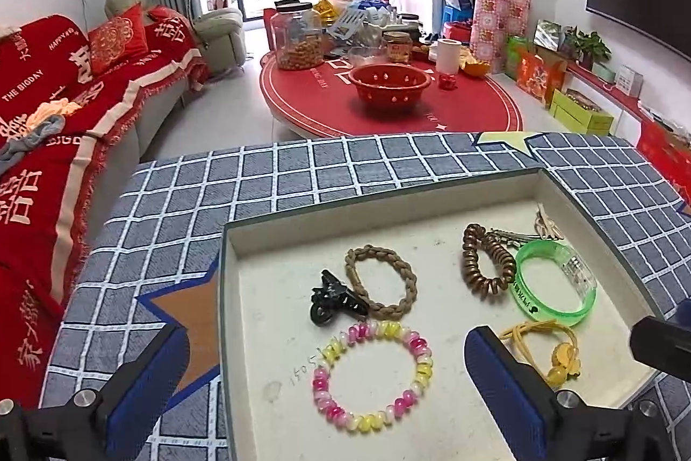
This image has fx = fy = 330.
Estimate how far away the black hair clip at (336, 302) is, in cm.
21.3
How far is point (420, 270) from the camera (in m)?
0.232
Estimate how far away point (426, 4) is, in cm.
275.5
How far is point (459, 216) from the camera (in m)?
0.270
